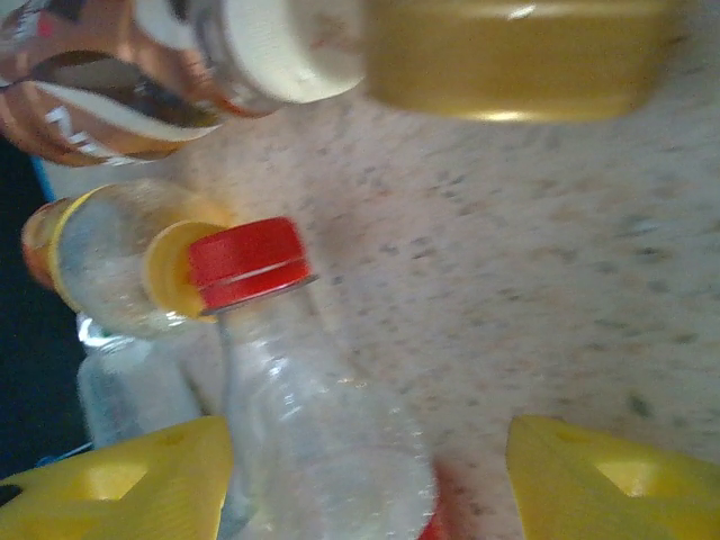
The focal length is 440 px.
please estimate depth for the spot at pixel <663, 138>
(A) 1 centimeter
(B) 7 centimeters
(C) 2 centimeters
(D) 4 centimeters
B
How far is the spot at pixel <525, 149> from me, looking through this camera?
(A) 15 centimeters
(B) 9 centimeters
B
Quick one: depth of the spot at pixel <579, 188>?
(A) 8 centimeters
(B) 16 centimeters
A
